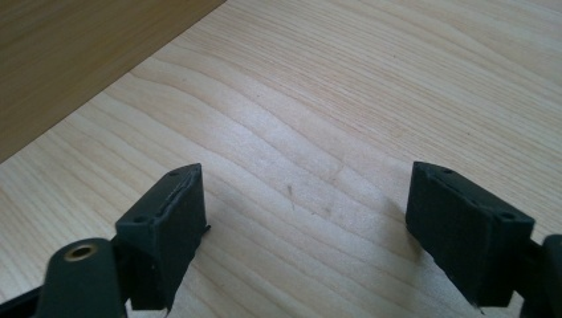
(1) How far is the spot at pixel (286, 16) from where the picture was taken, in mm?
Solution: Looks like 164mm.
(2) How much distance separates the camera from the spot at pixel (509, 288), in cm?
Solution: 6.1cm, roughly.
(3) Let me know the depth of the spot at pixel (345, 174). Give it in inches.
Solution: I'd say 4.5in.
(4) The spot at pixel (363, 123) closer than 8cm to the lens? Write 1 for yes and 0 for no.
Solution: 0
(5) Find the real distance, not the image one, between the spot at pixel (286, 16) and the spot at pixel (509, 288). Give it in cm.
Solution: roughly 15.6cm
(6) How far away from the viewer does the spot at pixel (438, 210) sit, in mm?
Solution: Its depth is about 75mm.
